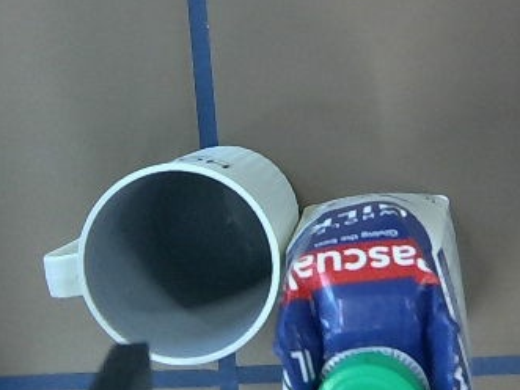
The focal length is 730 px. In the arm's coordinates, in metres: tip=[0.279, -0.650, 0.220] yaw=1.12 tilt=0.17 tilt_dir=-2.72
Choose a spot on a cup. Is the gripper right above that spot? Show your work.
Cup: at (173, 264)
Where the gripper would land: (365, 309)
Gap right in the image ≈ -0.109 m
Gap up in the image ≈ -0.025 m (as if seen from straight overhead; perspective puts the point's pixel above the landing spot)
Image right, in the arm's axes = (cos(yaw), sin(yaw)) = (cos(1.12), sin(1.12)) = (0.436, 0.900)
Image up, in the arm's axes = (-sin(yaw), cos(yaw)) = (-0.900, 0.436)
Move = gap right × image right + gap up × image up = -0.109 × (0.436, 0.900) + (-0.025) × (-0.900, 0.436) = (-0.025, -0.109) m
Goal = tip + move = (0.279, -0.650) + (-0.025, -0.109) = (0.254, -0.759) m
Distance to move = √((-0.025)² + (-0.109)²) = 0.112 m
Lined up (within 0.02 m)? 0.112 ≥ 0.02, so no
